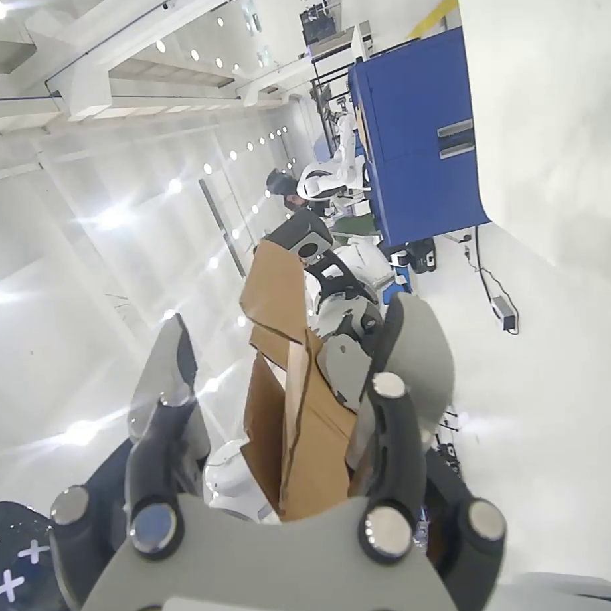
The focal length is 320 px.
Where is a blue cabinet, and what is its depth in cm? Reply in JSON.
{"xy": [416, 143], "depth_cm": 103.9}
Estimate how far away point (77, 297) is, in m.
3.928
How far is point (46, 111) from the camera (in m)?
3.707
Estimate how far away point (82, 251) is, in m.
4.091
